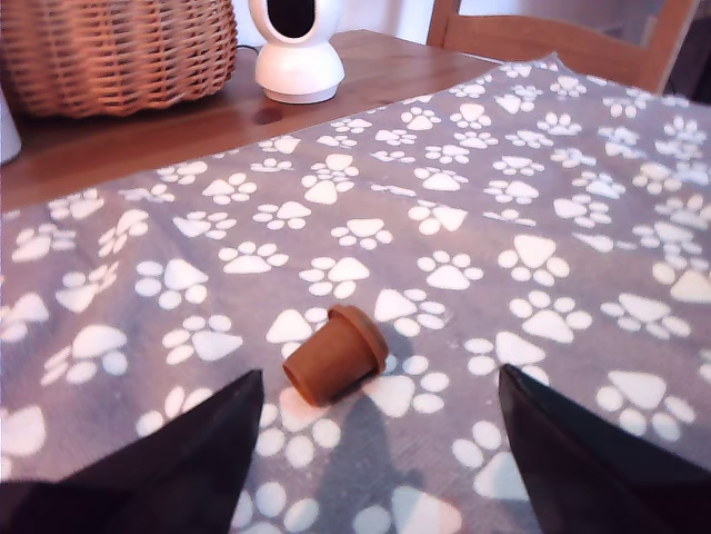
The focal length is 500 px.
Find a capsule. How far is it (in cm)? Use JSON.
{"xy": [334, 356], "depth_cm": 18.1}
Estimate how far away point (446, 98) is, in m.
0.452
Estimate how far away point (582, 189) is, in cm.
32.4
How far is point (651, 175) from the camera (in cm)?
34.1
